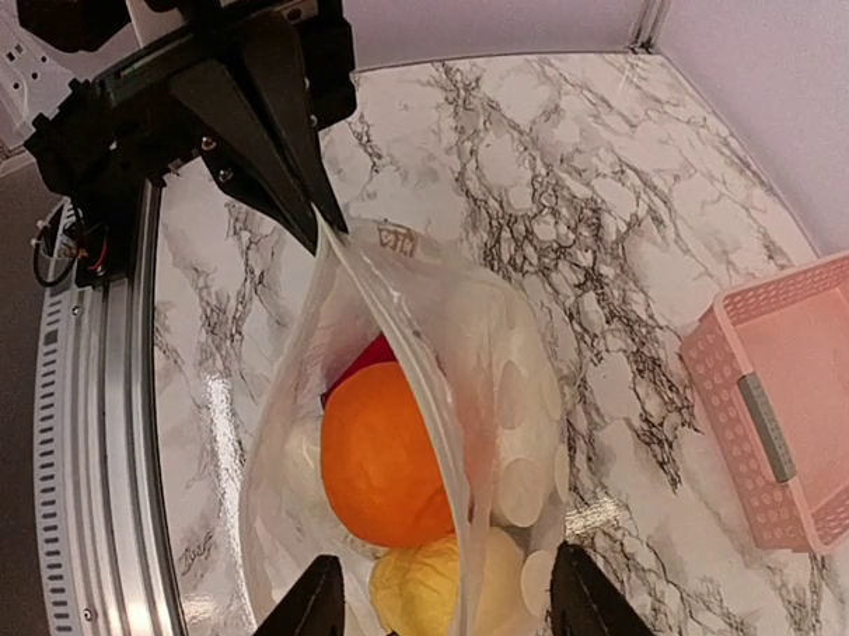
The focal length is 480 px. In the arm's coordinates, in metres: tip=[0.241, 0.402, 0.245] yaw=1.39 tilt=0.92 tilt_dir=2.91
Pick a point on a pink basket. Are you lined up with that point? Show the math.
Pink basket: pixel (789, 356)
Where the gripper would land if lowered straight down: (427, 569)
Offset right in the image ≈ 0.355 m
Offset up in the image ≈ 0.152 m
Image right, in the arm's axes = (cos(yaw), sin(yaw)) = (cos(1.39), sin(1.39)) = (0.180, 0.984)
Image up, in the arm's axes = (-sin(yaw), cos(yaw)) = (-0.984, 0.180)
Move = offset right × image right + offset up × image up = 0.355 × (0.180, 0.984) + 0.152 × (-0.984, 0.180) = (-0.086, 0.377) m
Goal = tip + move = (0.241, 0.402) + (-0.086, 0.377) = (0.155, 0.779) m
Length of the move = √((-0.086)² + 0.377²) = 0.387 m
Lined up (within 0.02 m)? 0.387 ≥ 0.02, so no
